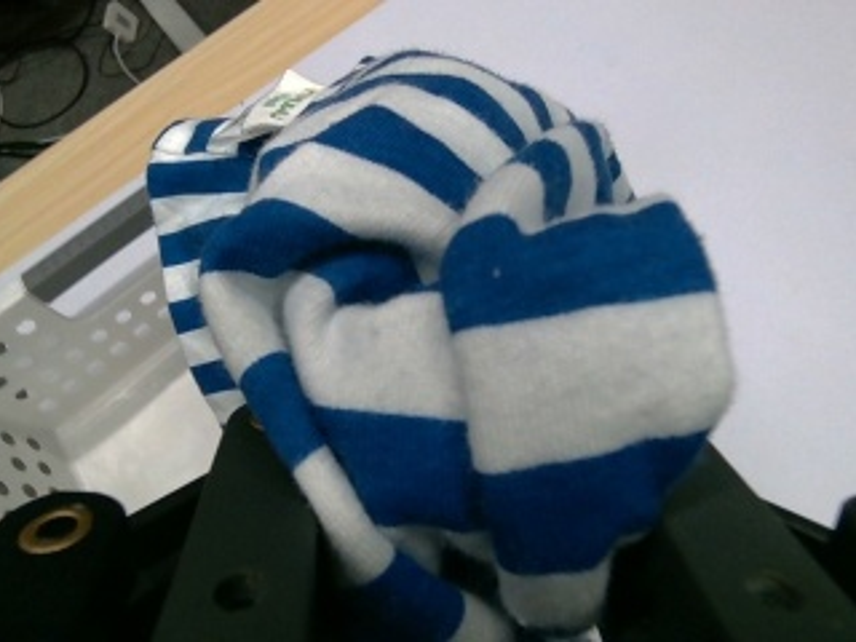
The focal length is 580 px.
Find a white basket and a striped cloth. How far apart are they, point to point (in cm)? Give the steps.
White basket: pixel (49, 399), depth ≈ 29.0 cm
Striped cloth: pixel (450, 306), depth ≈ 5.7 cm
Difference in the image plane ≈ 18.0 cm
Depth difference = 29.0 - 5.7 = 23.3 cm
Total distance = √(difference in the image plane² + depth difference²) = √(18.0² + 23.3²) = 29.4 cm
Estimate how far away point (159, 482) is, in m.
0.29
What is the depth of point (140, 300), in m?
0.28
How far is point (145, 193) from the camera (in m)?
0.25
